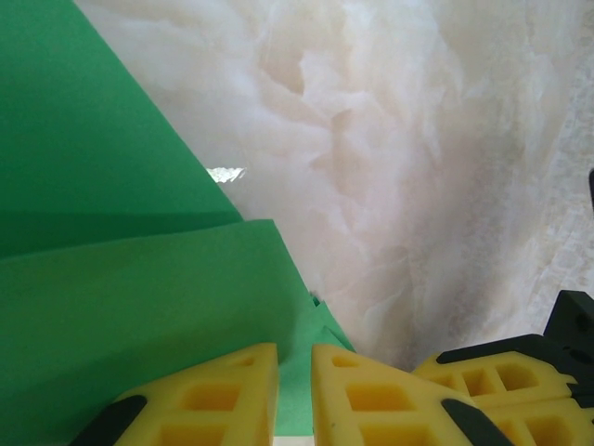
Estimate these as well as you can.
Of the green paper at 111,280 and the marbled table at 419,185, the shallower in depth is the green paper.
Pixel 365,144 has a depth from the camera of 104 millimetres.
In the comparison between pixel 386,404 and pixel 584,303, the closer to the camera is pixel 386,404.
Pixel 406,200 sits 123 millimetres from the camera.
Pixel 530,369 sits 103 millimetres from the camera.
